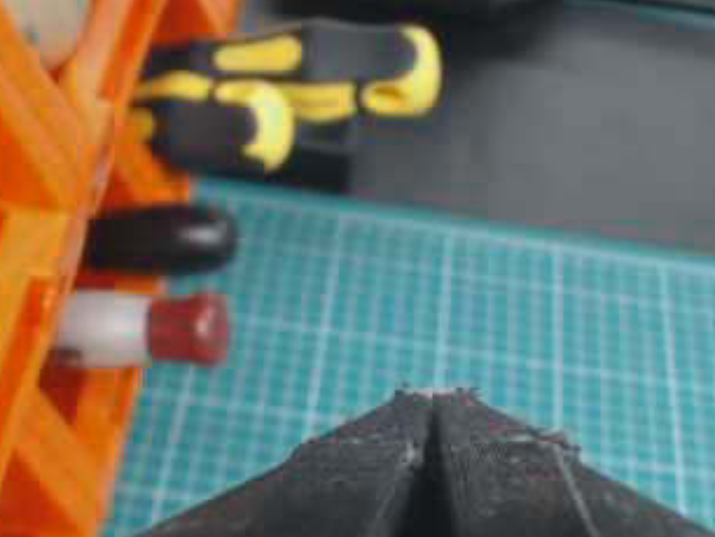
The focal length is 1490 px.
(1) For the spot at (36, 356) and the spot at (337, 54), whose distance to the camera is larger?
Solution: the spot at (337, 54)
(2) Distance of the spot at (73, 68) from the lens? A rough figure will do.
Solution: 12 in
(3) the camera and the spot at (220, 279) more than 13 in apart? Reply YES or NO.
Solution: YES
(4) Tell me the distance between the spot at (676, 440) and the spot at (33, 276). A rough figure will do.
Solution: 15 in
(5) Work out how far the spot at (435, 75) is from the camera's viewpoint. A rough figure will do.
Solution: 18 in
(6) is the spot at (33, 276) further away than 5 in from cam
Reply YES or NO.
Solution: YES
